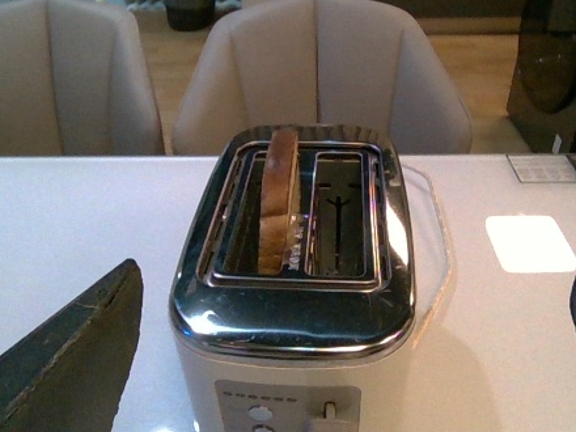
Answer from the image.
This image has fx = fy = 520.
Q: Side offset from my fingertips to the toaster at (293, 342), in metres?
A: 0.019 m to the left to line up with the toaster at (293, 342).
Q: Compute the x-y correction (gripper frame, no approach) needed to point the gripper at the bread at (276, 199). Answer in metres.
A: The sideways and vertical offset from the gripper's axis to the bread at (276, 199) is 0.033 m to the left and 0.124 m down.
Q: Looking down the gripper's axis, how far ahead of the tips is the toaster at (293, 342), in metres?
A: About 0.120 m along the axis.
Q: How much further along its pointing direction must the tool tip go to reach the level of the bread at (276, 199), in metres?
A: About 0.211 m.
